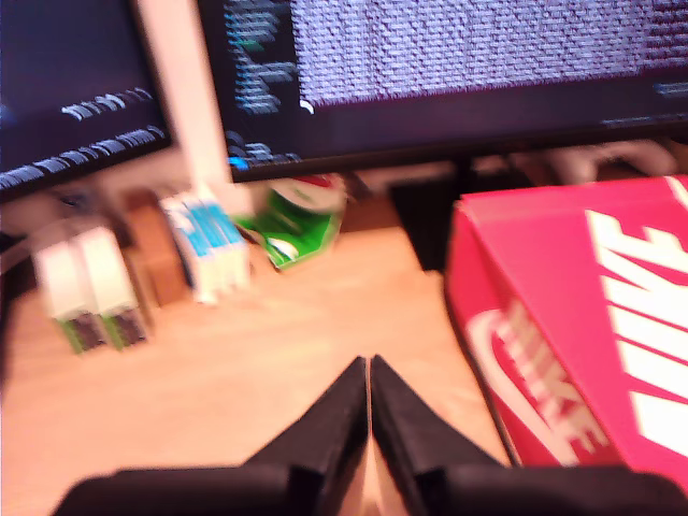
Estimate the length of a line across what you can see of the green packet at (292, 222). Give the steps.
Real span ≈ 11.5 cm
Edge pixels: (263, 249), (337, 183)
Span in pixels = √((337 - 263)² + (249 - 183)²) = 99 px
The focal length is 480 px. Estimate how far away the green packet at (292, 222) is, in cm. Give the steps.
Depth = focal length · real span / span in pixels = 480 · 11.5 / 99 = 55.8 cm
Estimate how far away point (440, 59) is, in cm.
42.6
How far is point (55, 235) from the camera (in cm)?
53.5
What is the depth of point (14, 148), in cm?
40.0
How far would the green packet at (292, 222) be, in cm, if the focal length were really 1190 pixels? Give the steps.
Depth = focal length · real span / span in pixels = 1190 · 11.5 / 99 = 138.2 cm
